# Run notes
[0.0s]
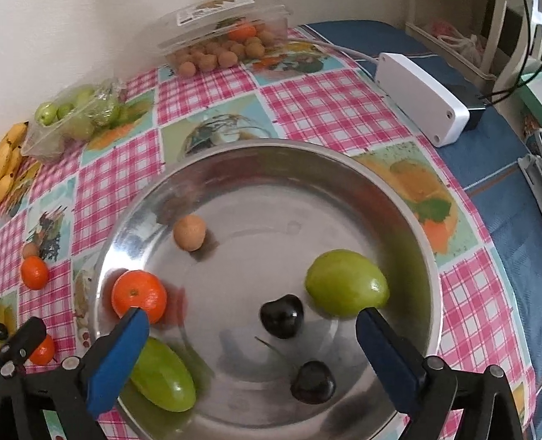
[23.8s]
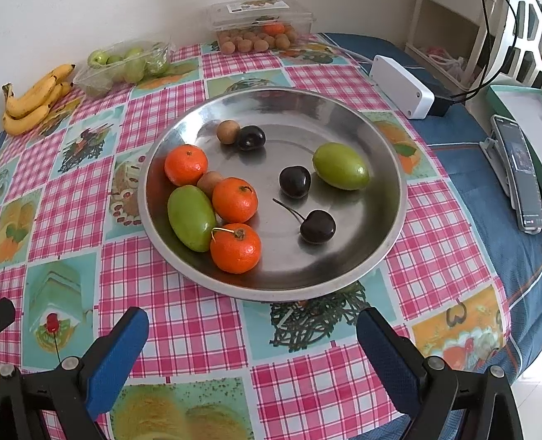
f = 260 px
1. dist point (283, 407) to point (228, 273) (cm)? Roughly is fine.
10
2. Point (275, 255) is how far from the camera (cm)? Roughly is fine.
20
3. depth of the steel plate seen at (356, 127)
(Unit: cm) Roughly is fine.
24
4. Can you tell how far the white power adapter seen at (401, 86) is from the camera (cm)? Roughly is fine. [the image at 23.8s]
29
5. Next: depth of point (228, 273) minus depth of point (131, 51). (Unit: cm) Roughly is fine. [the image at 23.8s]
-18
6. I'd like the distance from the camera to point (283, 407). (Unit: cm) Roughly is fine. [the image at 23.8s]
14
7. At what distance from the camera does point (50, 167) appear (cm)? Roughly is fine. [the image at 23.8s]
27
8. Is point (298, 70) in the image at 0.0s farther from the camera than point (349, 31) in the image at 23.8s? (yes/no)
No
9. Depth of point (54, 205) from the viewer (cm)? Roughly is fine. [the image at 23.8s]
23
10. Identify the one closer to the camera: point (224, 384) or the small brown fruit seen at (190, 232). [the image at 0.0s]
point (224, 384)
